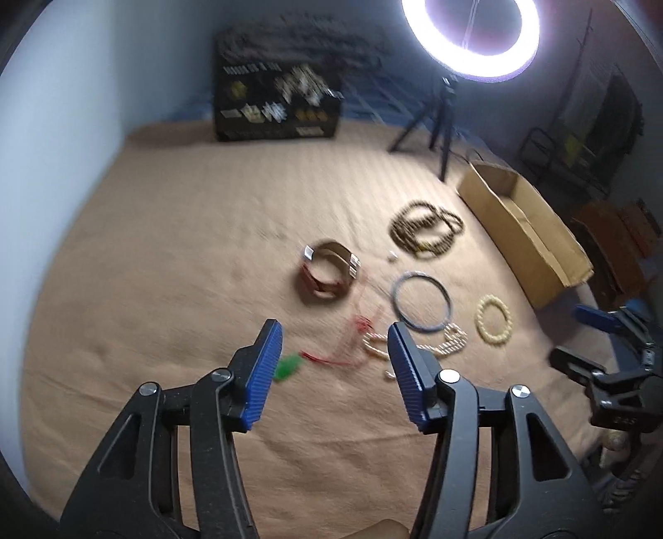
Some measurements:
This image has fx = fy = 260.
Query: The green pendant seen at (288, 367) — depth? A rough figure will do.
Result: 20 centimeters
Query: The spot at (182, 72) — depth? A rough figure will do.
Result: 52 centimeters
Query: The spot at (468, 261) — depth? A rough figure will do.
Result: 30 centimeters
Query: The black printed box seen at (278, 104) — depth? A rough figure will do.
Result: 37 centimeters
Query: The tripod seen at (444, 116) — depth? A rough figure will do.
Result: 37 centimeters
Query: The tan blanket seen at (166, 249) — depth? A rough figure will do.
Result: 24 centimeters
